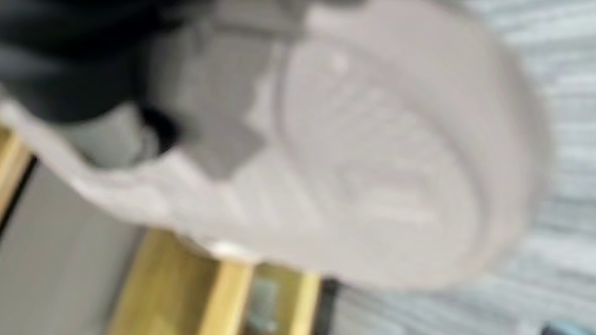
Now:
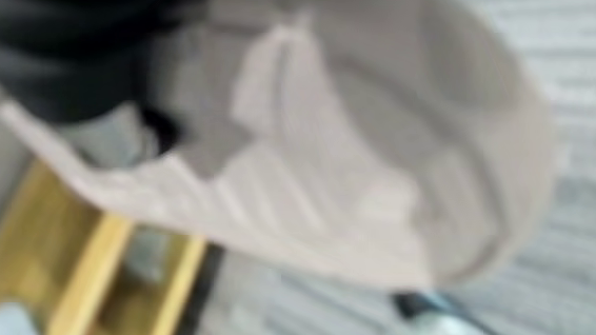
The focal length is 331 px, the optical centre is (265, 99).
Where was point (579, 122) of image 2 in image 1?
out of view
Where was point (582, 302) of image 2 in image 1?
out of view
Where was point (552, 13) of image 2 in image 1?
out of view
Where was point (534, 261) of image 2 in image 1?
out of view
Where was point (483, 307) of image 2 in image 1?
out of view
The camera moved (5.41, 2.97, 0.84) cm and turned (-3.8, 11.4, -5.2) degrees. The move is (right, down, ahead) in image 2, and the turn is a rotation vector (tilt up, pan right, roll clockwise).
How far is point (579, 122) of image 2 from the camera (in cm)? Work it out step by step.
Match in image 1: out of view, so can't triangulate
Estimated depth ≈ 49.6 cm
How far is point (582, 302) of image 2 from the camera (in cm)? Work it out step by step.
Match in image 1: out of view, so can't triangulate
Estimated depth ≈ 40.7 cm
